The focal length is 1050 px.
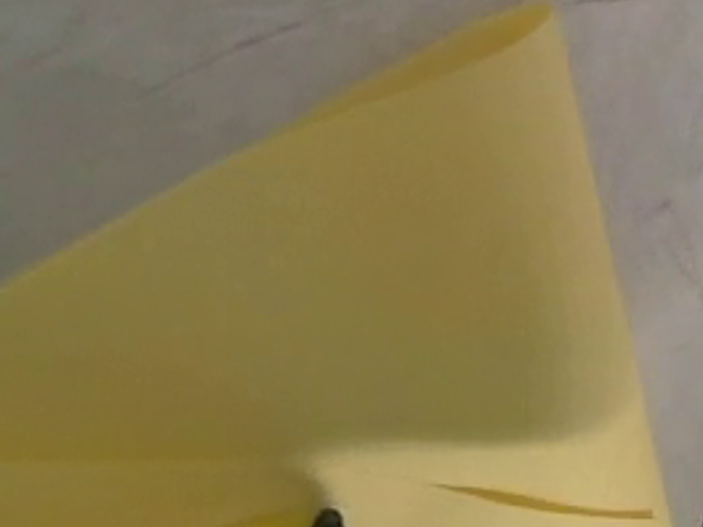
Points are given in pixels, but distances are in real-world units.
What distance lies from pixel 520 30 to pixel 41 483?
0.05 m

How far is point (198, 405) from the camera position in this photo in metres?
0.08

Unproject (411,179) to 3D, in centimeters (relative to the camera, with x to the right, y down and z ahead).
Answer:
(0.5, -0.7, 8.7)

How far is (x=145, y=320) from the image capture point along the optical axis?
79 millimetres

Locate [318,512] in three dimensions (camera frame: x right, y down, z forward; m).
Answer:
(-0.002, 0.021, 0.092)

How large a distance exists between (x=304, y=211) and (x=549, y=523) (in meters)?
0.05

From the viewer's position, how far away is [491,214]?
3.69 inches

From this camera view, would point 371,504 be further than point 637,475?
No

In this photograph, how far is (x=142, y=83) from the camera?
0.07 m

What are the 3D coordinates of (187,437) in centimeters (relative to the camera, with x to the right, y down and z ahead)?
(-1.2, 1.3, 8.5)

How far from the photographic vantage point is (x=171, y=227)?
7.8cm

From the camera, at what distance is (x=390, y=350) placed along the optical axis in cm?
9.3

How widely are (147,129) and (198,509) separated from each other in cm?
3.2

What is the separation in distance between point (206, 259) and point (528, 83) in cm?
3.2

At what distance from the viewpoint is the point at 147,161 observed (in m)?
0.07

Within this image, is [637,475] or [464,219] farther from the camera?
[637,475]

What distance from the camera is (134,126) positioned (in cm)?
7.4

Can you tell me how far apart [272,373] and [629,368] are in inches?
1.76

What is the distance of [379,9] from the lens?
0.264ft
